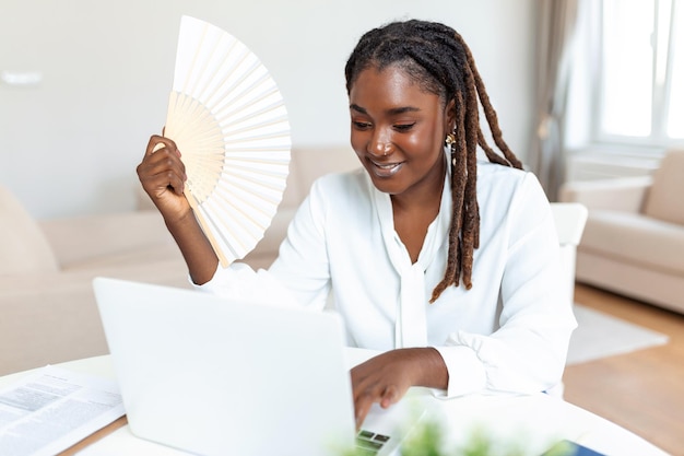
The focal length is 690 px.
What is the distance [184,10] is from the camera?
14.0 ft

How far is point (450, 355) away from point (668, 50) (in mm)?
4226

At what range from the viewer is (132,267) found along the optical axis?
6.95ft

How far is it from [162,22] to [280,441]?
153 inches

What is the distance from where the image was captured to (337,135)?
4.86 m

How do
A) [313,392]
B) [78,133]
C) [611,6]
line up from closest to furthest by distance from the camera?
[313,392] → [78,133] → [611,6]

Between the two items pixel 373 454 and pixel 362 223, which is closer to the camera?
pixel 373 454

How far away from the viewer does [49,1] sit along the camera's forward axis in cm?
392

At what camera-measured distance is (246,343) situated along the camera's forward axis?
0.72 meters

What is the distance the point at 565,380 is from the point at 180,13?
3.10 metres

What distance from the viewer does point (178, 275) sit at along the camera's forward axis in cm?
203

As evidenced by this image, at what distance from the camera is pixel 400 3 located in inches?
193

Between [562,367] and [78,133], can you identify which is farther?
[78,133]

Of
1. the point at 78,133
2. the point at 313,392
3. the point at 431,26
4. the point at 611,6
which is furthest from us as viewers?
the point at 611,6

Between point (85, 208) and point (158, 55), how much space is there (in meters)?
1.04

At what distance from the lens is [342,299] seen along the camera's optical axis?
1.38m

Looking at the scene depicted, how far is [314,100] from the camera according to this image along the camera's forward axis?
186 inches

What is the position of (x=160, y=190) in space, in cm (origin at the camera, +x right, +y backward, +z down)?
(-29, -109, -6)

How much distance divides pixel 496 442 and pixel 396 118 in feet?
2.63

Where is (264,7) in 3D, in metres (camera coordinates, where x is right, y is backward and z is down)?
(-0.50, -4.46, -1.43)

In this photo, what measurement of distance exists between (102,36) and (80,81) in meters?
0.29

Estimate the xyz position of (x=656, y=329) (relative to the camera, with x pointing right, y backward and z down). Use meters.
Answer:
(1.49, -3.27, 0.48)

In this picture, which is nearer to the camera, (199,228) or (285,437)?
(285,437)
